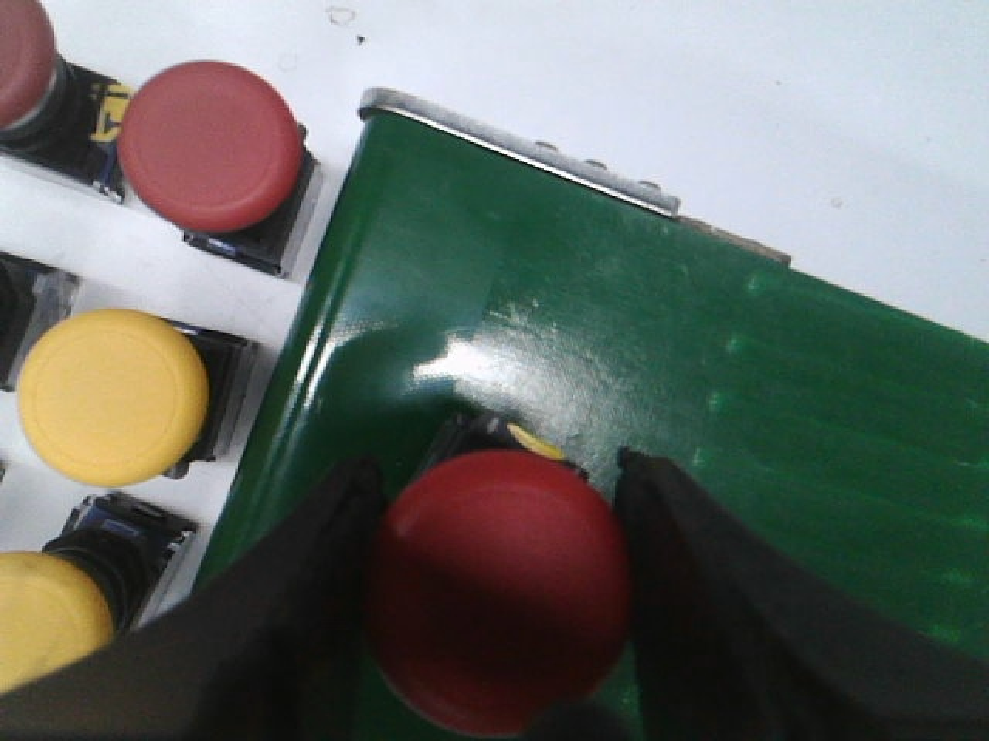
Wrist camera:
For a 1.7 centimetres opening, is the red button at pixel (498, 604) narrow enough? No
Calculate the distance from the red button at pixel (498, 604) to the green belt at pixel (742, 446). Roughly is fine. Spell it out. Ten centimetres
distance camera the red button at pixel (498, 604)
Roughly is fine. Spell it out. Eleven centimetres
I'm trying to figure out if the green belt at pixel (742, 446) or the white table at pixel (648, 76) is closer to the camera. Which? The green belt
